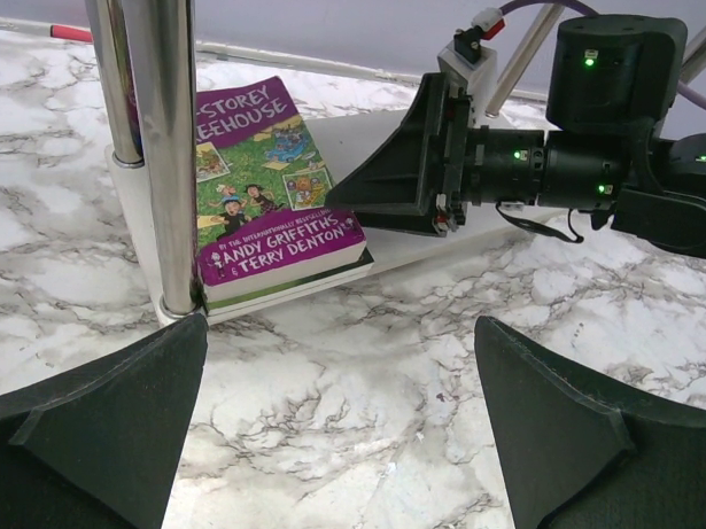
Q1. Tell which is farther away: pixel (55,263) or pixel (230,80).
A1. Pixel (230,80) lies farther out.

Q2. Quick sanity check: pixel (202,192) more than 20 cm out from the camera? Answer yes or no.
A2. yes

Q3. Where along the depth axis is pixel (249,376), counting from the camera? A rough figure will do.
A3. I'd estimate 40 cm.

Q4. From the camera, how far is pixel (657,209)? A rough figure will do.
A4. Estimated at 27 cm.

Q5. Please tell me the depth of pixel (703,123) as seen from the camera. A rough figure will do.
A5. Roughly 78 cm from the viewpoint.

Q6. distance camera pixel (486,282)
A rough figure will do.
A6. About 54 cm.

Q7. Taking depth into account, what's the distance between pixel (657,209) and pixel (230,80)? A rough figure will do.
A7. I'd say 54 cm.

Q8. Please compute the straight-line distance between pixel (486,282) and pixel (249,376). A rough figure will do.
A8. It comes to 30 cm.

